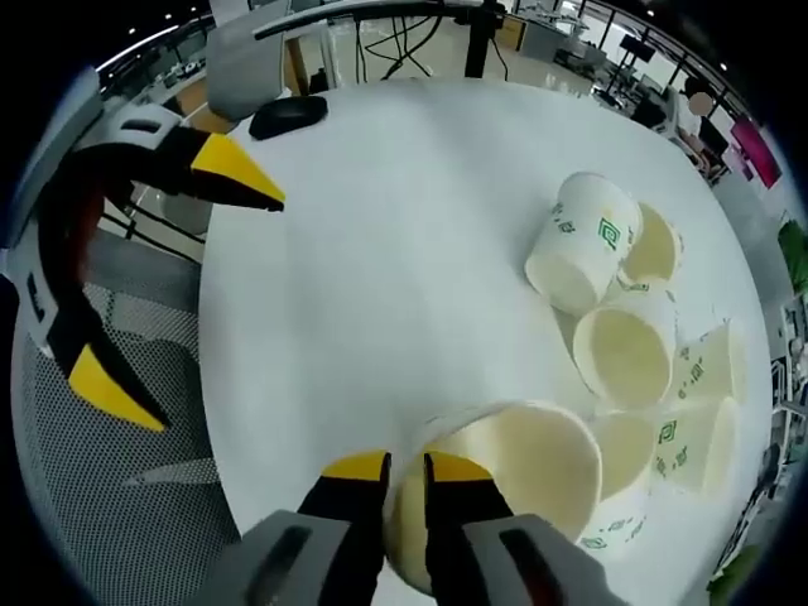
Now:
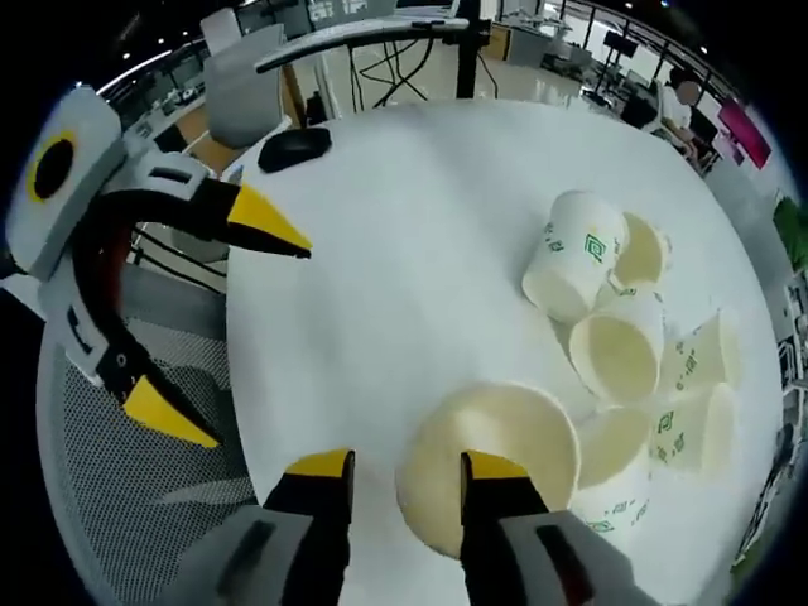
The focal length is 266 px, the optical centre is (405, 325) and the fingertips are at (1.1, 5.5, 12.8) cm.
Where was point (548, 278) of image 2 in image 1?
[555, 263]
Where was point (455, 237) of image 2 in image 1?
[453, 214]
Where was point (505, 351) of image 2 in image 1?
[502, 342]
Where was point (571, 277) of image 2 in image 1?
[581, 262]
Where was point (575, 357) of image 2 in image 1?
[577, 354]
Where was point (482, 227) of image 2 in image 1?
[484, 206]
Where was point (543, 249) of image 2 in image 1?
[550, 231]
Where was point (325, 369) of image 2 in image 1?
[303, 351]
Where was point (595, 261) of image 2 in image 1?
[608, 248]
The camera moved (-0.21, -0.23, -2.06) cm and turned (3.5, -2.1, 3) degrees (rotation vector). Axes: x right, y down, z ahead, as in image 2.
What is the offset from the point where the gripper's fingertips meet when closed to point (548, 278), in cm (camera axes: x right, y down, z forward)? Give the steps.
In image 1: (555, 263)
Lens distortion: too large to triangulate
Depth by eye: about 15.2 cm
Right of the camera: about 9.3 cm
Down from the camera: about -3.0 cm
From the fingertips = (right, down, depth) - fingertips = (9.3, -3.0, 15.2) - (1.1, 5.5, 12.8) = (8.2, -8.5, 2.4) cm
Between the fingers? no
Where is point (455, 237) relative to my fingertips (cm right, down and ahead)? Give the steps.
In image 1: (453, 214)
Lens distortion: small
Corrected for the turn = (453, 214) rotated by (-3.5, 2.1, -3) degrees = (457, 229)
Parallax in y = 229 - 237 = -8 px, too small to triangulate
Depth by eye: about 21.2 cm
Right of the camera: about 4.2 cm
Down from the camera: about -7.3 cm
From the fingertips = (right, down, depth) - fingertips = (4.2, -7.3, 21.2) - (1.1, 5.5, 12.8) = (3.1, -12.8, 8.4) cm
Between the fingers? no
